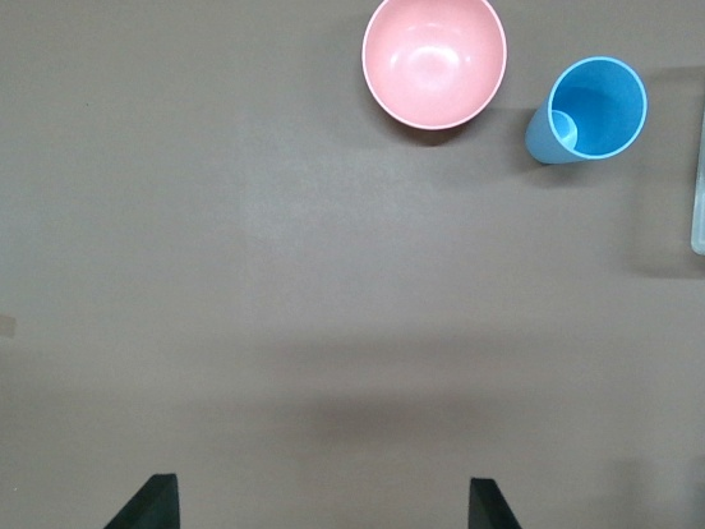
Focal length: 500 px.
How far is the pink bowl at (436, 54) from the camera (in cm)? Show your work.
True span ≈ 13.5 cm
Edges: (363, 65), (505, 65)
Span in the image = 505 - 363 = 142 px
Distance = focal length · true span / span in the image = 500 · 13.5 / 142 = 47.5 cm
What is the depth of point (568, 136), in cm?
51.2
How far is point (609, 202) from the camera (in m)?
0.526
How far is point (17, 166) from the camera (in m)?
0.530
